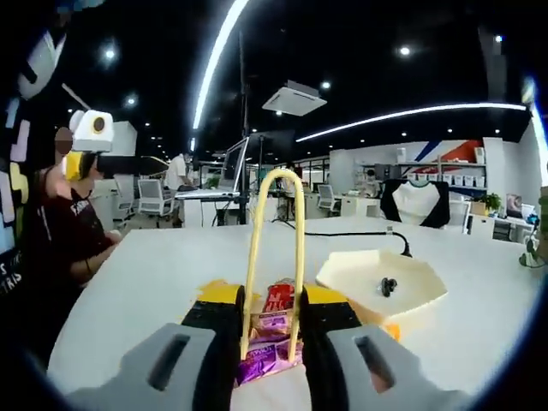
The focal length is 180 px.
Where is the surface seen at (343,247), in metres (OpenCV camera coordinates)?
(0.189, 0.114, 0.437)

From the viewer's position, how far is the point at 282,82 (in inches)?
109.13

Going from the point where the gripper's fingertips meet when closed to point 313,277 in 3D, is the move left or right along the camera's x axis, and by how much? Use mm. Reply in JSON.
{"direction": "right", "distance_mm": 60}

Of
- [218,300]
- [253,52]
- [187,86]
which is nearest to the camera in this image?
[218,300]

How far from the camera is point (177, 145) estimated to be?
499.8cm

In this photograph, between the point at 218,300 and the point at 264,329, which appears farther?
the point at 264,329

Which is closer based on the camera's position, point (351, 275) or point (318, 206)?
point (351, 275)

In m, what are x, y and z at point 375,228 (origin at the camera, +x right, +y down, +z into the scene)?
(0.444, 0.102, 0.677)

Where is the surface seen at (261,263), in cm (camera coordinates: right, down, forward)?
(-2.0, 11.6, 34.3)

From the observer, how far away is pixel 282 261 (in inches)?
13.90

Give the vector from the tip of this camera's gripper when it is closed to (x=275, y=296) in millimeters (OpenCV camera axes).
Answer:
(-7, 62, 79)

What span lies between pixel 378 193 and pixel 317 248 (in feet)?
15.11

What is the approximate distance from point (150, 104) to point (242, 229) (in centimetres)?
419.6

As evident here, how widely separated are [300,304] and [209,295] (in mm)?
53

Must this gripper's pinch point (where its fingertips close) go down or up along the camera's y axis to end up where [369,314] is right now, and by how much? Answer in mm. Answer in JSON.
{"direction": "down", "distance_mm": 54}

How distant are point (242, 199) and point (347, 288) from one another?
726 millimetres

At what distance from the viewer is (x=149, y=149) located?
15.176 feet

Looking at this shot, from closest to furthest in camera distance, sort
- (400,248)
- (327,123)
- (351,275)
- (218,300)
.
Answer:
(218,300)
(351,275)
(400,248)
(327,123)

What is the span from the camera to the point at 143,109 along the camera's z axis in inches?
118.31

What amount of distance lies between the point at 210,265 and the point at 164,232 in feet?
0.96

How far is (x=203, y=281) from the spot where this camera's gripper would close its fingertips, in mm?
183

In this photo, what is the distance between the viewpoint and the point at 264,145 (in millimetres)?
1993

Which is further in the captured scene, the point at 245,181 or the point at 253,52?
the point at 253,52

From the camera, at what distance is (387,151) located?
4.39 metres

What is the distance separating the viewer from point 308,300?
82 mm

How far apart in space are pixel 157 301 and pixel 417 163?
548.1 cm

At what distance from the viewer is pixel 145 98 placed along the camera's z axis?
2.62m
